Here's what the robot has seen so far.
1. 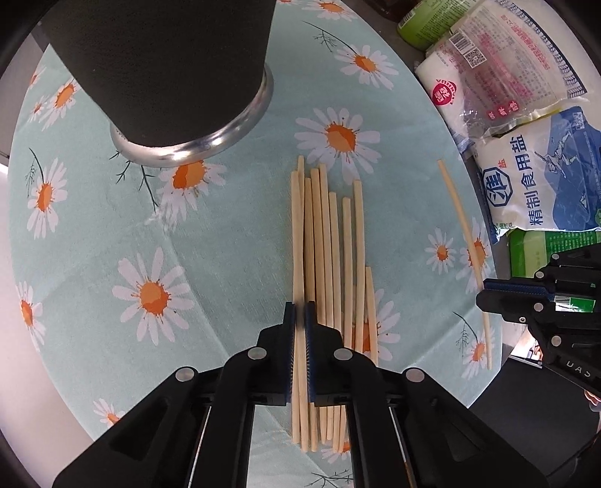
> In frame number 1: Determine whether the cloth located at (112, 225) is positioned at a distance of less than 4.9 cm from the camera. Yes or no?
no
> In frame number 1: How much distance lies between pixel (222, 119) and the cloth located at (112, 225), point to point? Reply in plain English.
That's roughly 9.2 cm.
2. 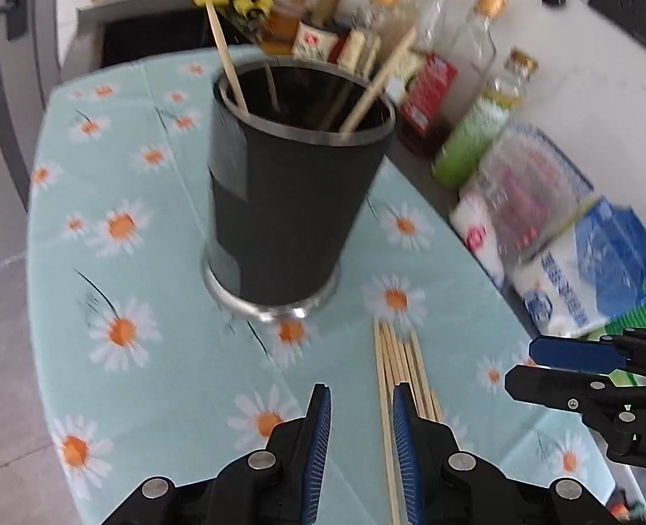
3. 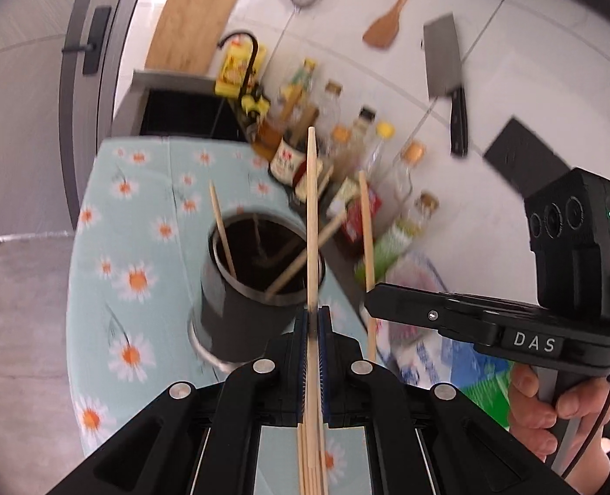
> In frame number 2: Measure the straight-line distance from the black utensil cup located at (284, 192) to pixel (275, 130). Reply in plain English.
3.5 cm or so.
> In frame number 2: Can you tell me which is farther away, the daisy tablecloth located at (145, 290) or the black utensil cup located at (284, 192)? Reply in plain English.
The farther one is the daisy tablecloth.
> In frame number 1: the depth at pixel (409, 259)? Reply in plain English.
About 15.2 cm from the camera.
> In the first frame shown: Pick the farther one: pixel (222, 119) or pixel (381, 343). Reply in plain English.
My answer is pixel (381, 343).
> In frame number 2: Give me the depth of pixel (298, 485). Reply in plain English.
The depth is 6.9 cm.
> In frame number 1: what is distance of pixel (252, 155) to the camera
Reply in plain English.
It's roughly 12.9 cm from the lens.
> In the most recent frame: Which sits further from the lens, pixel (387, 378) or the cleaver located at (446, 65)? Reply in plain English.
The cleaver located at (446, 65) is more distant.
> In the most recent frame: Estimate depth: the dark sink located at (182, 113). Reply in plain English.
Roughly 86.4 cm.
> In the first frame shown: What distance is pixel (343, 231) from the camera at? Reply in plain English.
14.0 cm, roughly.
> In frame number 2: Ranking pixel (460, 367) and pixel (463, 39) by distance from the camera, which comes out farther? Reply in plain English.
It would be pixel (463, 39).
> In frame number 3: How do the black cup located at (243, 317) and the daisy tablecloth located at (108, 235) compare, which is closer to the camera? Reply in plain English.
The black cup is in front.
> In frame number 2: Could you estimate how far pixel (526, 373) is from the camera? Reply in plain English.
Roughly 14.3 cm.
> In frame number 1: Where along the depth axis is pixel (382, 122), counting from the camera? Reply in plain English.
Close to 15.1 cm.
